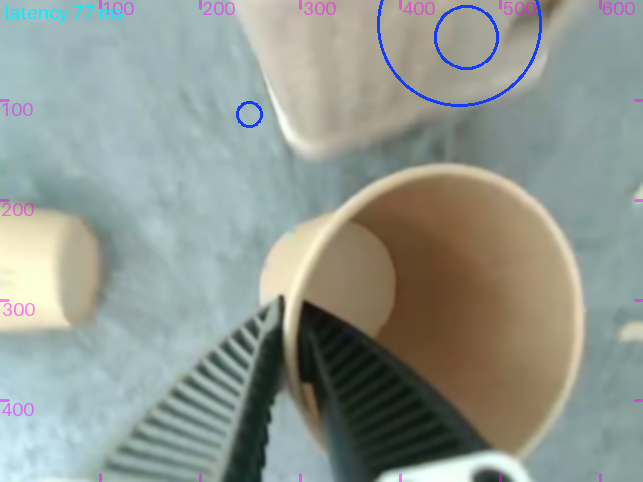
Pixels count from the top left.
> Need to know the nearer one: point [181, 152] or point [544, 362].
Point [544, 362].
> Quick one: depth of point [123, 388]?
269 mm.
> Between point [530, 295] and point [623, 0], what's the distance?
195 mm.
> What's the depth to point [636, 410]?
253 mm.
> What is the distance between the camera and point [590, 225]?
258 mm.
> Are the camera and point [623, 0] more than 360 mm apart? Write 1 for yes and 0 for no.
0
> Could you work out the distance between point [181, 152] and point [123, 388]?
124 mm.
